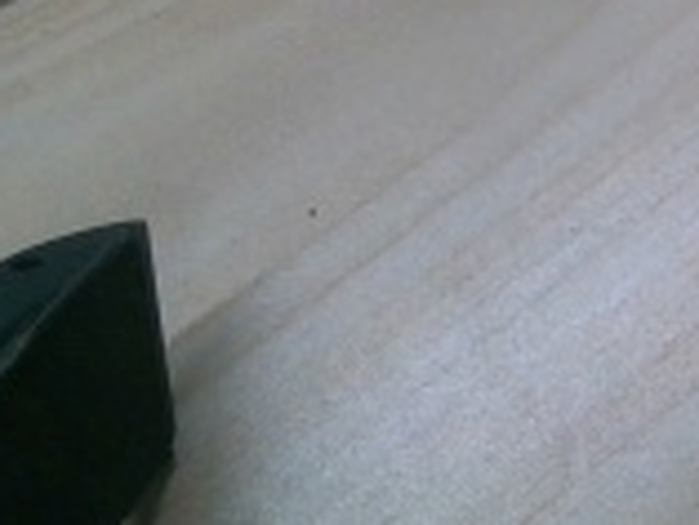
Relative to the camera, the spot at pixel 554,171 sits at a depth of 131 mm.
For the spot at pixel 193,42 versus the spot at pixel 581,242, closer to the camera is the spot at pixel 581,242.
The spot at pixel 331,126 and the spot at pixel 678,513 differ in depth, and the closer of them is the spot at pixel 678,513.
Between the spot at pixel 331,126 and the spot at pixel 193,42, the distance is 27 mm.
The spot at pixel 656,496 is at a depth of 114 mm.
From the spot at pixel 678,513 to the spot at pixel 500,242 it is 41 mm.
